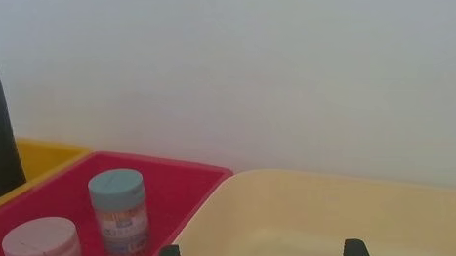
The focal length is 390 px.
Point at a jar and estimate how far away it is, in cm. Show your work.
Position in the image: (118, 191)
Edge pixels: (97, 220), (145, 211)
Size in the image = √((145 − 97)² + (220 − 211)²) = 49 px
Physical size ≈ 4.3 cm
Distance = focal length × physical size ÷ size in the image = 390 × 4.3 ÷ 49 = 34.2 cm
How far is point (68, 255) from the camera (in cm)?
26.6
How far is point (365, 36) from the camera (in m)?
0.343
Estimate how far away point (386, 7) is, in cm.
32.5
